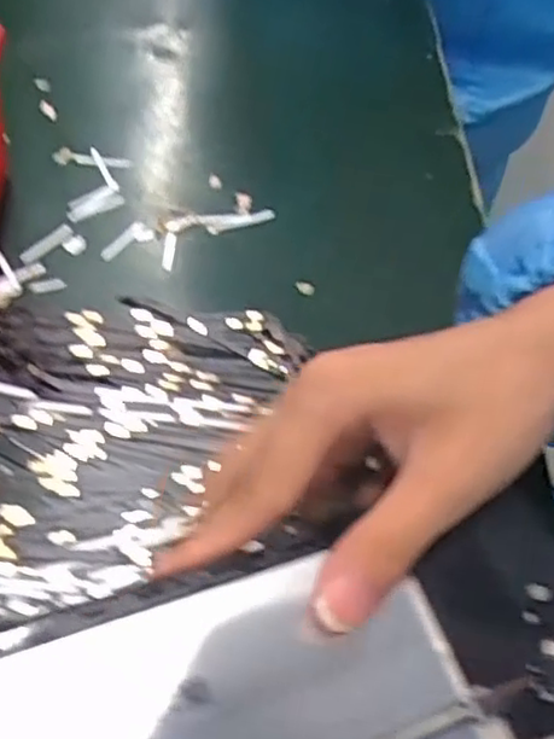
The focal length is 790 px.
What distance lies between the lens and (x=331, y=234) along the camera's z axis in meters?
0.437

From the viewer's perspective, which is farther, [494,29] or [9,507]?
[494,29]

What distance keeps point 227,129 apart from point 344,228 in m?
0.104

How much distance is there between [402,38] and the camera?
0.565 m

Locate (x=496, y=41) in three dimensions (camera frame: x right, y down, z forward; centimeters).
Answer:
(20.3, -30.2, 82.1)

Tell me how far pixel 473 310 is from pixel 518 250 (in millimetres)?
25

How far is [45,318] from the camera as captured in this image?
0.368 meters

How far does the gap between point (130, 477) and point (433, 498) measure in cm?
14.0

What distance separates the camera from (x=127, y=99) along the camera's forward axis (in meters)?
0.481

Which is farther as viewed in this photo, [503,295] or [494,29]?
[494,29]

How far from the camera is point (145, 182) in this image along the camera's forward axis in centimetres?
44.0

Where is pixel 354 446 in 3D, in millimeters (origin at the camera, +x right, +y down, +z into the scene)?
(22, 23, 234)

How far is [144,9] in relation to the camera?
555 millimetres

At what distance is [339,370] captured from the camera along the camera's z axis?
0.243 m

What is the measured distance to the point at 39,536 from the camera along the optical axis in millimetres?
297

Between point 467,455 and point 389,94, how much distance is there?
365mm

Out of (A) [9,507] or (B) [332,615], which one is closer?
(B) [332,615]

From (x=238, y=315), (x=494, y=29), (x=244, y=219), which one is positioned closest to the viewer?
(x=238, y=315)

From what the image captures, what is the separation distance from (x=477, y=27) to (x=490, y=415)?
0.665 meters

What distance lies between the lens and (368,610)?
215 millimetres

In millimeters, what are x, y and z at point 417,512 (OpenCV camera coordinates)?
(40, 41, 227)

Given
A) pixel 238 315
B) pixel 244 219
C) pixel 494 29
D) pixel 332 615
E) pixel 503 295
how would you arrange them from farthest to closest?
pixel 494 29, pixel 244 219, pixel 238 315, pixel 503 295, pixel 332 615

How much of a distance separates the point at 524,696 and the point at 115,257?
27.7cm
